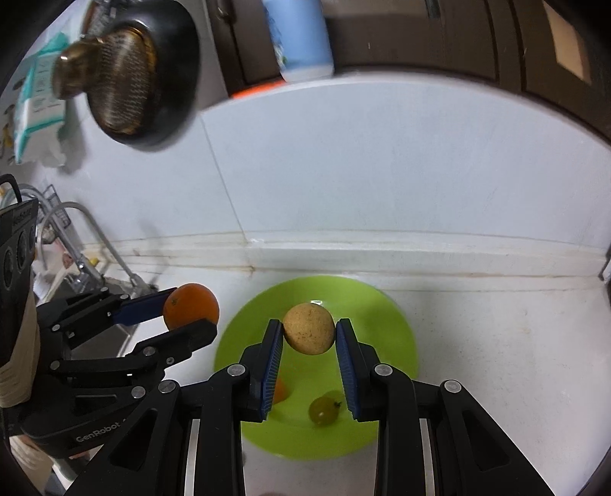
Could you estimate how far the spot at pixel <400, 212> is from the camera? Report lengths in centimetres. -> 26.3cm
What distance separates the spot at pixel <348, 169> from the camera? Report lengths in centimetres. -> 24.0cm
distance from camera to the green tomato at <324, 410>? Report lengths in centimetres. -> 18.0cm
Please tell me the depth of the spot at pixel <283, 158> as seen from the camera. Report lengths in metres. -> 0.245m
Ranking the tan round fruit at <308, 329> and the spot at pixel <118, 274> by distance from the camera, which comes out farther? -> the spot at pixel <118, 274>
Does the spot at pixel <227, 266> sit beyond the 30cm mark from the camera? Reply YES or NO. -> YES
